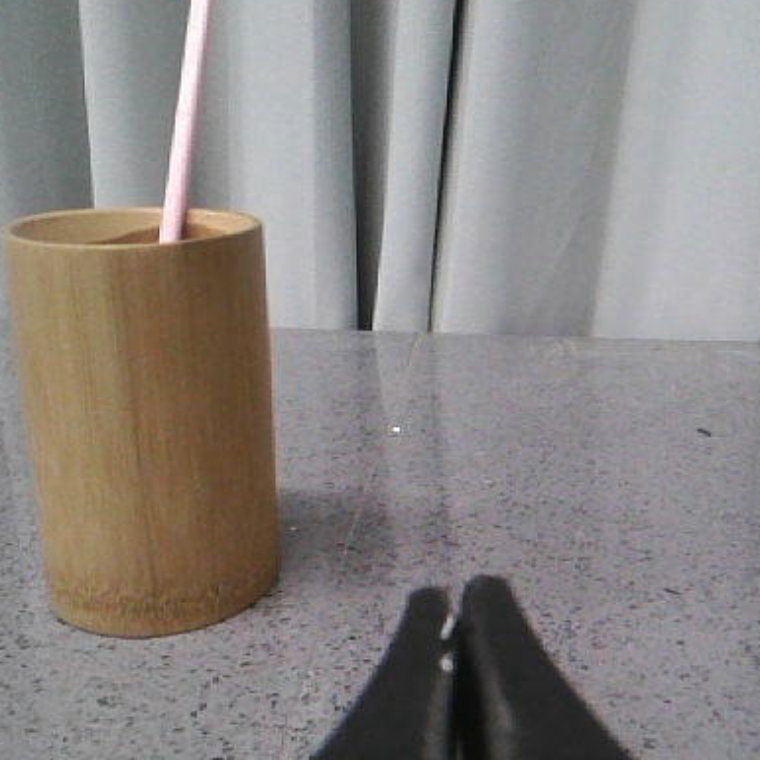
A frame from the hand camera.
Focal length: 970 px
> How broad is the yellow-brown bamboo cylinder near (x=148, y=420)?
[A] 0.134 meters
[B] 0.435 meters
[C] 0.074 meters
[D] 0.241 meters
C
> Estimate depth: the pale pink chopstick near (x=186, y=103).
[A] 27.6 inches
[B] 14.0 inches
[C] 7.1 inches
B
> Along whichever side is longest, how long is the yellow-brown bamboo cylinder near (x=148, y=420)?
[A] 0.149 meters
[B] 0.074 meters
A
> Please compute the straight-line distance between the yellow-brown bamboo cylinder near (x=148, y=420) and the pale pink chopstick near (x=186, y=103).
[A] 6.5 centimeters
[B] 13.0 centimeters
B
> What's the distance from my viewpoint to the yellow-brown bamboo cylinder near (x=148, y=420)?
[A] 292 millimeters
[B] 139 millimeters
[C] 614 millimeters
A
